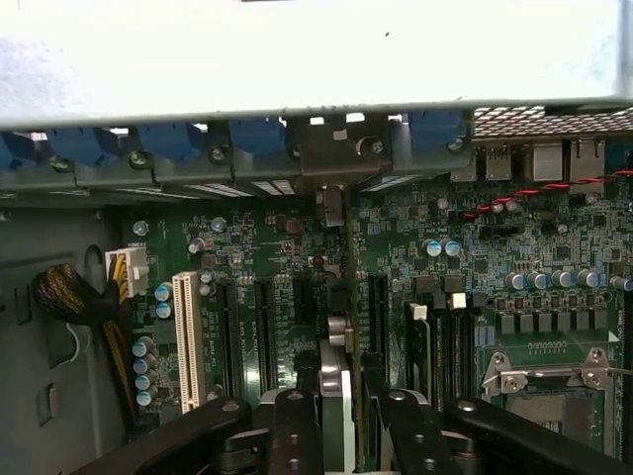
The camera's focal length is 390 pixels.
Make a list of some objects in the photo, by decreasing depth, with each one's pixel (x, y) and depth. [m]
- green motherboard: [502, 308], 0.214 m
- black yellow power cable: [59, 291], 0.142 m

